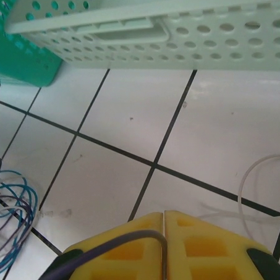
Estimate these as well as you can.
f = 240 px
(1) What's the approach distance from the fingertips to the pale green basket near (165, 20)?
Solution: 9.9 cm
